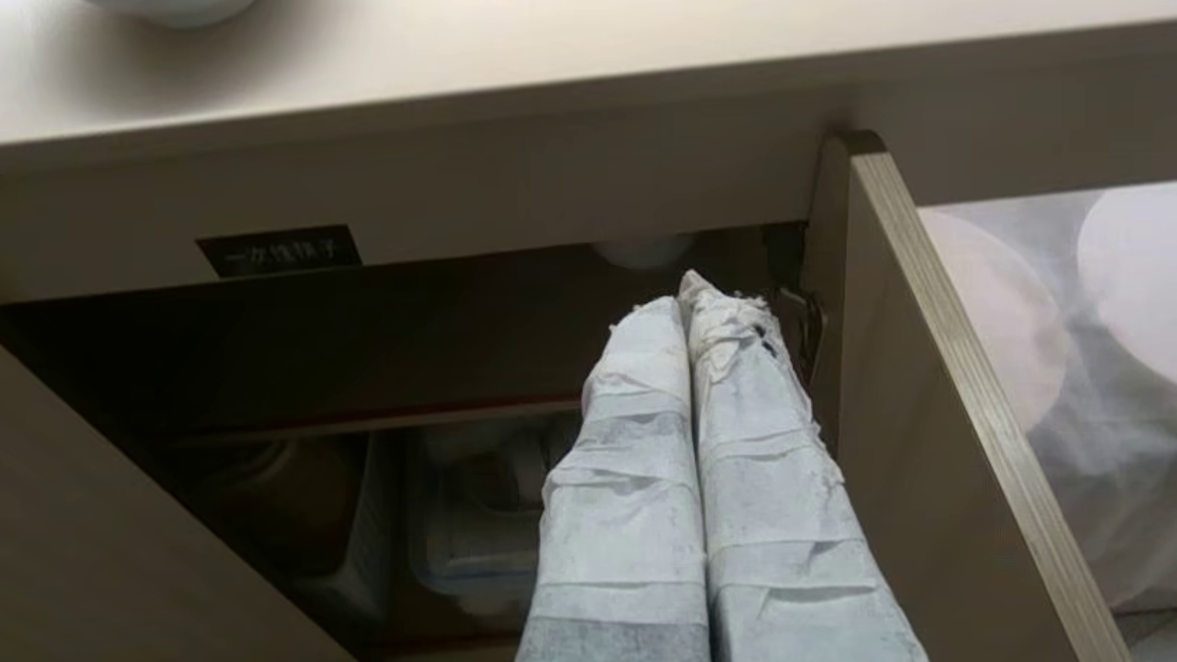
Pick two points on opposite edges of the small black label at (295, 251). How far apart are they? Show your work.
Actual size ≈ 6.4 cm
Edges: (208, 260), (356, 245)
Size in the image = √((356 - 208)² + (260 - 245)²) = 149 px
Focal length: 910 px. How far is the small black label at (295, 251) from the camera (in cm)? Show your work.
Depth = focal length · actual size / size in the image = 910 · 6.4 / 149 = 39.1 cm
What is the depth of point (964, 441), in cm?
29.7
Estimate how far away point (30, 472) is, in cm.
50.5
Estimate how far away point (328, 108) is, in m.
0.31
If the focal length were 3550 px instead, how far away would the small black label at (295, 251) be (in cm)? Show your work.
Depth = focal length · actual size / size in the image = 3550 · 6.4 / 149 = 152.5 cm
